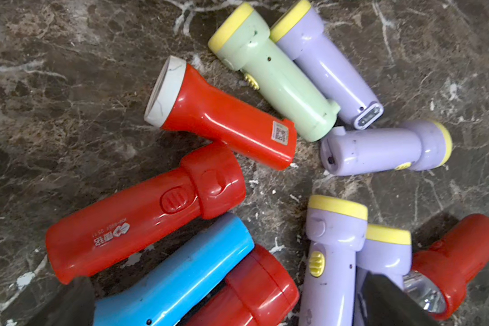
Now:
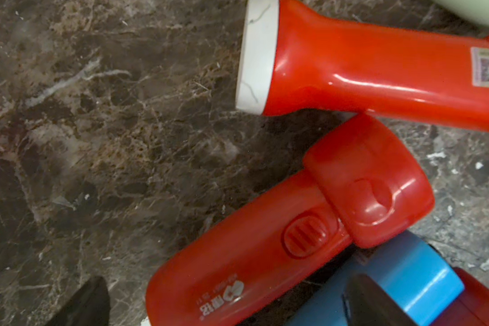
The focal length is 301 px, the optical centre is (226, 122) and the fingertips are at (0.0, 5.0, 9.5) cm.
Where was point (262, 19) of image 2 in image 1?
[176, 70]
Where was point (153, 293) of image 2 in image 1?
[55, 232]
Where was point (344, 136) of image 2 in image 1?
[206, 150]
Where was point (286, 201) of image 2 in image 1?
[167, 180]
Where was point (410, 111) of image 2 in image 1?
[241, 146]
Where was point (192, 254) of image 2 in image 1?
[92, 208]
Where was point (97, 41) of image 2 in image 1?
[45, 48]
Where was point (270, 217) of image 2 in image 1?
[155, 189]
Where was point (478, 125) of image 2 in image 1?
[270, 161]
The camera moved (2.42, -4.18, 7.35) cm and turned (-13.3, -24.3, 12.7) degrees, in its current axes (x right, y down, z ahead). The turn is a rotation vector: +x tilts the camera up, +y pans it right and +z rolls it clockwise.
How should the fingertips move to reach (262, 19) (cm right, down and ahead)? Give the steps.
Same point in image 1: (176, 70)
Lens distortion: small
With the camera's turn undone = (176, 70) rotated by (13.3, 24.3, -12.7) degrees = (287, -9)
Shift in y = -9 - 19 = -28 px
Pixels from centre = -9 - 122 = -131 px
Depth = (focal length * move down - pixels from centre * move ahead) / shift = (301 * (-4.18) - (-131) * 7.35) / (-28) = (-1258.18 - (-962.85)) / (-28) = -295.33 / (-28) = 10.5 cm
Right of the camera: about 1.3 cm
Down from the camera: about -3.4 cm
Offset = (right, down, depth) - fingertips = (1.3, -3.4, 10.5) - (0.0, 5.0, 9.5) = (1.3, -8.4, 1.0) cm
Would closing now pinch that exact spot? no
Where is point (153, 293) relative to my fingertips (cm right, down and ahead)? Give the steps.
Same point in image 1: (55, 232)
Lens distortion: small
With the camera's turn undone = (55, 232) rotated by (13.3, 24.3, -12.7) degrees = (218, 166)
Shift in y = 166 - 293 = -127 px
Pixels from centre = 166 - 122 = 44 px
Depth = (focal length * move down - pixels from centre * move ahead) / shift = (301 * (-4.18) - 44 * 7.35) / (-127) = (-1258.18 - 323.4) / (-127) = -1581.58 / (-127) = 12.5 cm
Right of the camera: about -3.0 cm
Down from the camera: about 6.7 cm
Offset = (right, down, depth) - fingertips = (-3.0, 6.7, 12.5) - (0.0, 5.0, 9.5) = (-3.0, 1.7, 3.0) cm
Would closing now pinch that exact spot? no
